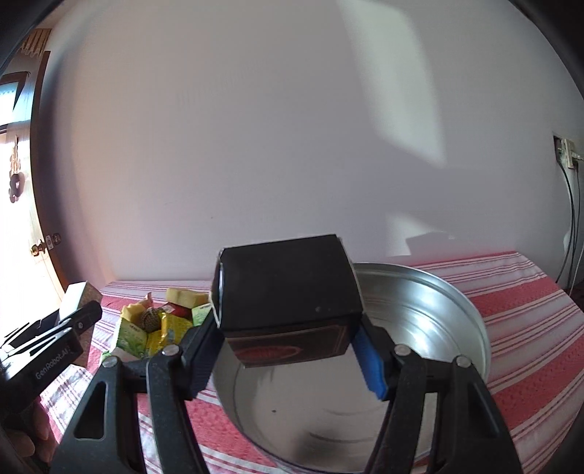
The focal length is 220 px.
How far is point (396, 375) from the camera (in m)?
0.065
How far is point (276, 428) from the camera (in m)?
0.149
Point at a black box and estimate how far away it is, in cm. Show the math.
Position in the image: (288, 292)
Opposite edges: (213, 311), (360, 292)
Span in pixels = sqrt((360 - 213)**2 + (311 - 292)**2) = 148 px
Real span ~ 6.5 cm
Distance = focal length * real span / span in pixels = 220 * 6.5 / 148 = 9.7 cm
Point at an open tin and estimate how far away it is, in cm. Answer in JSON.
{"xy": [438, 328], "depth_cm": 20.4}
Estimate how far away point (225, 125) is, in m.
0.349
